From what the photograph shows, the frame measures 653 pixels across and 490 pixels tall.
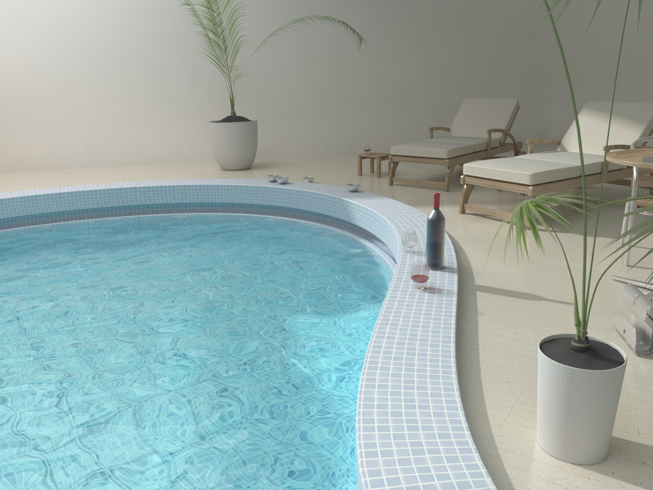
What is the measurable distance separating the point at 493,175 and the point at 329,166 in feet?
11.5

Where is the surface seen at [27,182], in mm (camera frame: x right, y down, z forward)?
(-3805, -798, 7188)

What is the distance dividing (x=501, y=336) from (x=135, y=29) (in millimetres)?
7257

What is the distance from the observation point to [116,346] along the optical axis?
10.3ft

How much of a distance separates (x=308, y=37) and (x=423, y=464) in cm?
778

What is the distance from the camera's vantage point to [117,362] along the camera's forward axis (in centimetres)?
297

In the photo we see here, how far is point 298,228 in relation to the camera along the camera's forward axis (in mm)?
5553

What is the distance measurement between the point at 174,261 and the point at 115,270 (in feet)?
1.49

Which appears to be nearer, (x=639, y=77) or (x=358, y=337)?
(x=358, y=337)

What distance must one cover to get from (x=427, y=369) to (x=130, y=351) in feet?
5.73

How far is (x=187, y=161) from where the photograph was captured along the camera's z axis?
854cm

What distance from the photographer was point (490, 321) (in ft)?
8.90

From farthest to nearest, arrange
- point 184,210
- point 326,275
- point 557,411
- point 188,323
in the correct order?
point 184,210 > point 326,275 > point 188,323 > point 557,411

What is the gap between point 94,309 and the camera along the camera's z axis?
369cm

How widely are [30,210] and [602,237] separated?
17.7 feet

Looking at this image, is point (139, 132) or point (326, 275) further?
point (139, 132)

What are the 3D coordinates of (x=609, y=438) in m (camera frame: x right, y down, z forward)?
(0.85, 0.58, 1.70)

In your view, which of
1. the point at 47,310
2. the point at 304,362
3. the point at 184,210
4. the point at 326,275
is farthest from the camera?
the point at 184,210

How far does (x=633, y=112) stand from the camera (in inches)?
199

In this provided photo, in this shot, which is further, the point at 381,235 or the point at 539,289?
the point at 381,235

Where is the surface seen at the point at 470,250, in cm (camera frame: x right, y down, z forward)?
(98, 4, 383)

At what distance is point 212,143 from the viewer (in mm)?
7573

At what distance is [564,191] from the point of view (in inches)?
222
